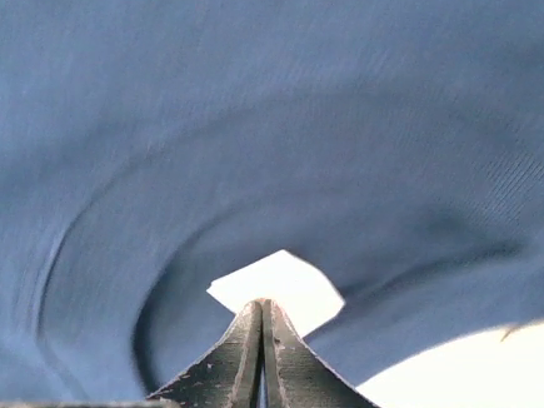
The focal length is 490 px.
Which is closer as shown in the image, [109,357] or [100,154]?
[100,154]

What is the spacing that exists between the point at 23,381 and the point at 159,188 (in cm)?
8.4

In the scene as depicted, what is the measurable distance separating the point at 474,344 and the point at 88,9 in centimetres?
14.4

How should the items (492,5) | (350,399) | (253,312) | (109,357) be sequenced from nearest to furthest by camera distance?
(350,399), (492,5), (253,312), (109,357)

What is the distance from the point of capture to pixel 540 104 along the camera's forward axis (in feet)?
0.40

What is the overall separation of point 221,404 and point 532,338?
4.86 inches

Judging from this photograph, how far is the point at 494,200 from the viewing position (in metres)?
0.13

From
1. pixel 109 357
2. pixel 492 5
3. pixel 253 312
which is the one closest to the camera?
pixel 492 5

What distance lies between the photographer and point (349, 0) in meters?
0.11

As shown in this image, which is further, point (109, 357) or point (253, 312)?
point (109, 357)

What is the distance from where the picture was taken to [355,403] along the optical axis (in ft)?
0.24

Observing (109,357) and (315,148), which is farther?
(109,357)

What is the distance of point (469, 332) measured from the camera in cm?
15.2

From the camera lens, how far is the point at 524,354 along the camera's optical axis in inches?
6.19

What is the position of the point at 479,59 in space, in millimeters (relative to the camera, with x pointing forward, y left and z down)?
(117, -49, -34)

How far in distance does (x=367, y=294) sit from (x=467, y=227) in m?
0.04

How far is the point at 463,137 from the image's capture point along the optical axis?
0.412ft

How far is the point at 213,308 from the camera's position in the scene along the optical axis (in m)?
0.15

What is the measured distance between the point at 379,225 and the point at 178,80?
6.5cm

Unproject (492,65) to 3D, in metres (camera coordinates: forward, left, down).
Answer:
(0.117, -0.052, -0.032)

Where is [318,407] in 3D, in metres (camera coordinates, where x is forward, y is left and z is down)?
(0.073, -0.007, 0.031)

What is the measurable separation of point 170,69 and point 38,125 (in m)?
0.04

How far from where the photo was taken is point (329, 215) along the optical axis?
0.13 meters
